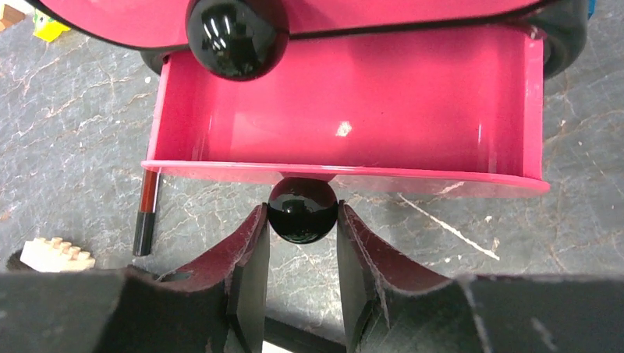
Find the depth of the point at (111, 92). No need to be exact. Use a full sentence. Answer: The point at (111, 92) has a depth from the camera of 359 mm.
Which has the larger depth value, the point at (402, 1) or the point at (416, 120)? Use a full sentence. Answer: As for the point at (402, 1) and the point at (416, 120), the farther away is the point at (416, 120).
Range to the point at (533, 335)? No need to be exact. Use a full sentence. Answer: Looking through the camera, the point at (533, 335) is about 31 mm away.
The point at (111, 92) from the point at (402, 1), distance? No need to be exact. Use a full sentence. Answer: The estimated distance from the point at (402, 1) to the point at (111, 92) is 360 mm.
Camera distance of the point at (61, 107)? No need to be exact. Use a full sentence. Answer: The point at (61, 107) sits 392 mm from the camera.
